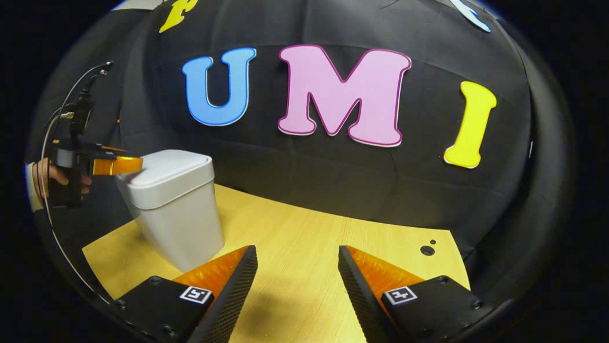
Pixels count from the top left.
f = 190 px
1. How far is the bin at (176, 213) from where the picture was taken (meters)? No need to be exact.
The bin at (176, 213) sits about 0.29 meters away.
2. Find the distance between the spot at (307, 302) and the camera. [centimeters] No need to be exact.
Depth: 31 centimeters.
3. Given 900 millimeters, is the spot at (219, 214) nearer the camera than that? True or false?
true
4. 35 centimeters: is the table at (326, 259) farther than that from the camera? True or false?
true
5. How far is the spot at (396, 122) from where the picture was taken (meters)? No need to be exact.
0.43 meters from the camera.
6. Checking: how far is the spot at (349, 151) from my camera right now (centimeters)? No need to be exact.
Somewhere near 52 centimeters.
